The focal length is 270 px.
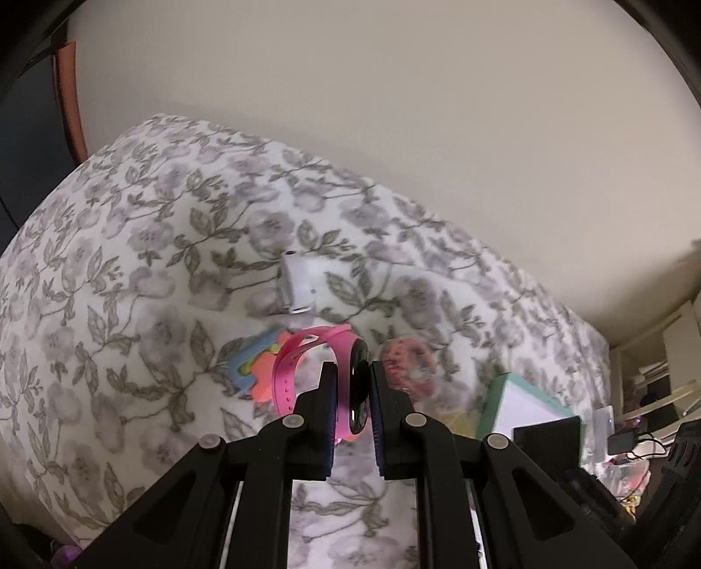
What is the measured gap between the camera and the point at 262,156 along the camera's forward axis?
394 mm

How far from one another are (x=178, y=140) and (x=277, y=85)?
21.7cm

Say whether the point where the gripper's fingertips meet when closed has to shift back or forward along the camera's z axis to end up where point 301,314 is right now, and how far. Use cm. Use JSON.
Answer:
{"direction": "forward", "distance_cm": 14.8}

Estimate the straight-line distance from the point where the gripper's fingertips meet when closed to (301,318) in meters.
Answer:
0.155

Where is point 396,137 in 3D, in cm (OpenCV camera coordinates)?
(7.5, -26.1, 36.9)

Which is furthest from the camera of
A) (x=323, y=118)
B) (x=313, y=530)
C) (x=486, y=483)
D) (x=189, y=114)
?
(x=189, y=114)

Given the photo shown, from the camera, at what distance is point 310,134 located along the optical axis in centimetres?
41.3

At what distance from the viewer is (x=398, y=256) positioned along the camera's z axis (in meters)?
0.357

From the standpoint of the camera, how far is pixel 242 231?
12.34 inches

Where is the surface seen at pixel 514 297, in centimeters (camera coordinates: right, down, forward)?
(27.3, -0.5, 38.7)

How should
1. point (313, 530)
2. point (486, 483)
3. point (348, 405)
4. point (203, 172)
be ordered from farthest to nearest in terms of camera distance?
point (203, 172) > point (313, 530) > point (348, 405) > point (486, 483)

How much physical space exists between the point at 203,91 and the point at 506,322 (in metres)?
0.732

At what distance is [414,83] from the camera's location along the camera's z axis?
11.46 inches

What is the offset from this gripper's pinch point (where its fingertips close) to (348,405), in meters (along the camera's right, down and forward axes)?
(0.000, 0.010, -0.021)

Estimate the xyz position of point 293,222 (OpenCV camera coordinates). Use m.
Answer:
(-0.073, -0.103, 0.340)

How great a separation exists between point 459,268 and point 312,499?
355mm

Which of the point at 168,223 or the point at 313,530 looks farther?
the point at 168,223

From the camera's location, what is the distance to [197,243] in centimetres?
28.9

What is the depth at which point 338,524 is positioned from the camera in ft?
0.622

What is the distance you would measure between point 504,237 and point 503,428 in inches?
12.60

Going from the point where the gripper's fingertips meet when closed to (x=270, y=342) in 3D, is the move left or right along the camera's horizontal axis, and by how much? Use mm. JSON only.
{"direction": "left", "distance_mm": 74}

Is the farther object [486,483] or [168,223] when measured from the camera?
[168,223]

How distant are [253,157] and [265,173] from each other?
2.04 inches

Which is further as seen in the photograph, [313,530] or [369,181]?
[369,181]

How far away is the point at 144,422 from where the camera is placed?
18.4cm

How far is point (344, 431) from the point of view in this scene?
0.363 ft

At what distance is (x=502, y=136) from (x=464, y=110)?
0.069 meters
